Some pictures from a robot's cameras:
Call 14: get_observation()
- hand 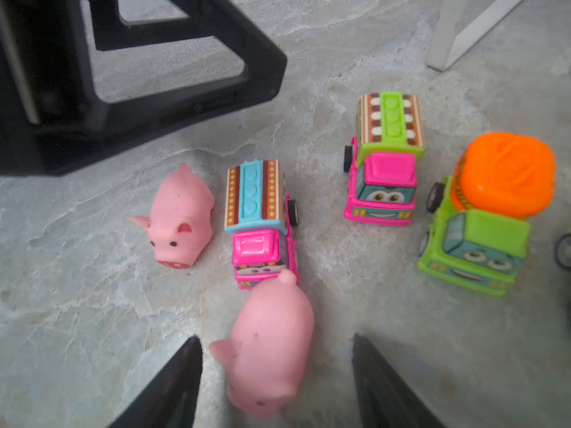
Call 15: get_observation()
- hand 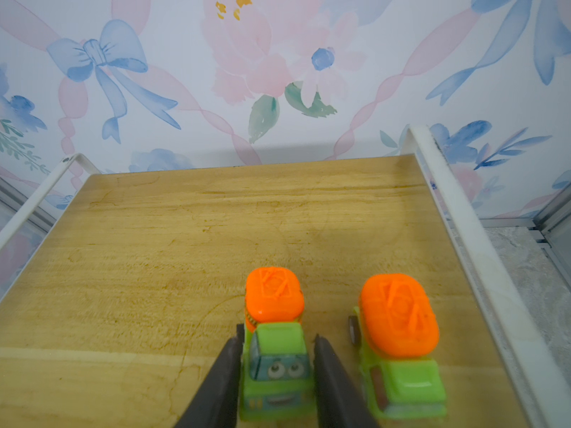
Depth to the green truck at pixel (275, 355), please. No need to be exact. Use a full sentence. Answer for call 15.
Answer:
The green truck at pixel (275, 355) sits 8 cm from the camera.
